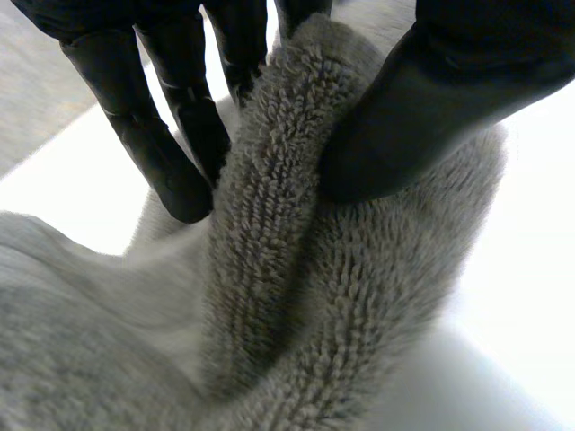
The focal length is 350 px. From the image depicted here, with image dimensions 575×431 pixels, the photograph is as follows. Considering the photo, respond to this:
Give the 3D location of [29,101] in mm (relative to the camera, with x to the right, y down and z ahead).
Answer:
(-447, -203, 603)

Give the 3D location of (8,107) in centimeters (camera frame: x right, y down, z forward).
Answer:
(-47.1, -18.8, 58.9)

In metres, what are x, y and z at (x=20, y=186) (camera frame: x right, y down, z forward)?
(-0.405, -0.049, 0.527)

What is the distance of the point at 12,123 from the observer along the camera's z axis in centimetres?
59.9

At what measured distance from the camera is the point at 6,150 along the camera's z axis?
1.992 feet

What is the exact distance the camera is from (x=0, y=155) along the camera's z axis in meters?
0.604

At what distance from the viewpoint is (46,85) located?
61.0cm

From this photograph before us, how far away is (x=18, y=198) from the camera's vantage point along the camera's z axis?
496 millimetres

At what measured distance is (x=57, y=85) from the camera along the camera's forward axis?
24.40 inches

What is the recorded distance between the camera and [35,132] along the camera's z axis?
0.622 meters

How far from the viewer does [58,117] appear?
2.086 feet

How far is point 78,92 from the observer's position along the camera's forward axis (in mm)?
642
